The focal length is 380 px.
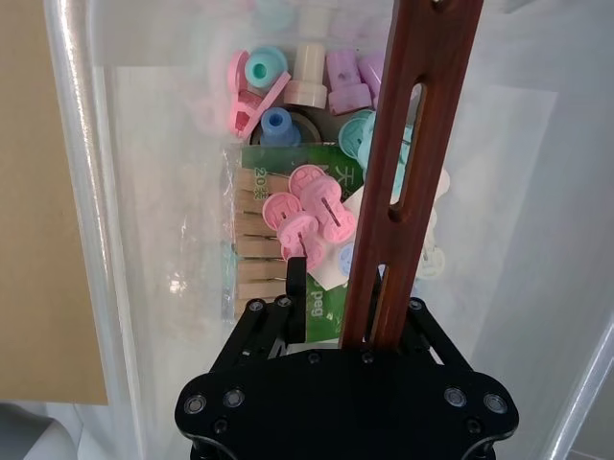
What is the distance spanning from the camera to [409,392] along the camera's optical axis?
0.359 ft

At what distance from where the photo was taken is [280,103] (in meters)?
0.243

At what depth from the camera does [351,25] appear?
239 mm

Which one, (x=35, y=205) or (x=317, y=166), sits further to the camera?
(x=35, y=205)

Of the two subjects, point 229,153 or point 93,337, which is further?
point 93,337

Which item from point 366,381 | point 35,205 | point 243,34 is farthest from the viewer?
point 35,205

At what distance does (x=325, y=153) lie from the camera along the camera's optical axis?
25.3cm

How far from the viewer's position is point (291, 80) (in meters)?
0.238

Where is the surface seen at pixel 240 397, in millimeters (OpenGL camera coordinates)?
(-19, -48, -108)

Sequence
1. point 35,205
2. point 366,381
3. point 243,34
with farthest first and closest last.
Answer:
point 35,205 → point 243,34 → point 366,381

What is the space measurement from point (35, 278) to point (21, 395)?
0.493 ft

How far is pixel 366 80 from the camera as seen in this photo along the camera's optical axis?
24.6 cm

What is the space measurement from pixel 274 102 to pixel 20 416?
50.3 centimetres

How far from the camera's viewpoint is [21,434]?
437 millimetres

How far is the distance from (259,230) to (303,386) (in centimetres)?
16.6

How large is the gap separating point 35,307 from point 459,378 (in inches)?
15.39

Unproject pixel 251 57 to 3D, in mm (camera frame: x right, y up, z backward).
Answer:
(-32, 102, -222)

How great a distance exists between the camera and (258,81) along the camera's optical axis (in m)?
0.226

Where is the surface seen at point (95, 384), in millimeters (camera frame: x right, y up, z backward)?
(-220, -162, -391)

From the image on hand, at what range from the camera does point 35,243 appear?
0.332 m

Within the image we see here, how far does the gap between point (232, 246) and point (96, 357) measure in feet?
0.727

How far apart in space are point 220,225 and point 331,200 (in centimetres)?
8.9

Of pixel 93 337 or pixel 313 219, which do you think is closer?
pixel 313 219
